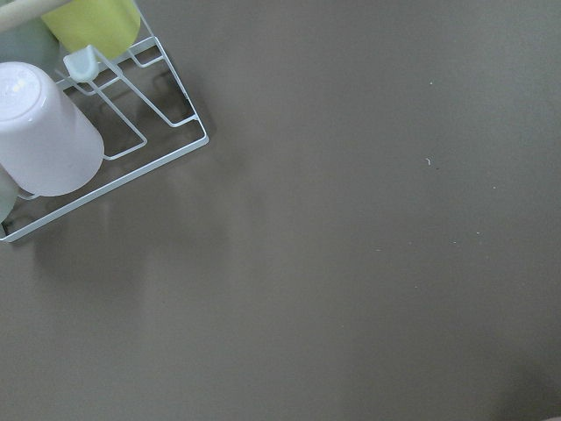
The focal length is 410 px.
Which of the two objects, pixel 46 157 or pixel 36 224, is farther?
pixel 36 224

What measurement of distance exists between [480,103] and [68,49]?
1.311 ft

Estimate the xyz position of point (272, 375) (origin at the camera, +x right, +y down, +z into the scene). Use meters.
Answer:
(-0.008, 0.151, 0.378)

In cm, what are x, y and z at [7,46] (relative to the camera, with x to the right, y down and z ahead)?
(-20.0, -12.2, 29.6)

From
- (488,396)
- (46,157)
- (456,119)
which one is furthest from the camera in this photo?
(456,119)

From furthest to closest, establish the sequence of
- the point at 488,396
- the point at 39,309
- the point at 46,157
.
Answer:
the point at 39,309
the point at 488,396
the point at 46,157

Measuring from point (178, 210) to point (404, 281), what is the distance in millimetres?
233

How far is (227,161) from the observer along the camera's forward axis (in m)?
0.42

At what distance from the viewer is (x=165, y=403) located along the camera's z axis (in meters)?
0.38

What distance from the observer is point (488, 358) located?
14.84 inches

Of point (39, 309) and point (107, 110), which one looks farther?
point (107, 110)

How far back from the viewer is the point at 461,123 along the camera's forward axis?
422 mm

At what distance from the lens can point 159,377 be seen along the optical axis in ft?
1.25

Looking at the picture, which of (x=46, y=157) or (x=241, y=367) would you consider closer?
(x=46, y=157)

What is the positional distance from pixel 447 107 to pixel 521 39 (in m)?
0.12

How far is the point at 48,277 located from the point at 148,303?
0.340 ft

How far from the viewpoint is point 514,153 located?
1.359 ft

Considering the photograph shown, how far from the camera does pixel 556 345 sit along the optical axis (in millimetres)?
378

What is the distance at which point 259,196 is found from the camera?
0.41 meters

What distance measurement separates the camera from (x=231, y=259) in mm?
400

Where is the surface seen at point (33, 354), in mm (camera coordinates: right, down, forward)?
(-235, 135, 386)

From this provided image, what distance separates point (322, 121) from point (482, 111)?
16.7 cm
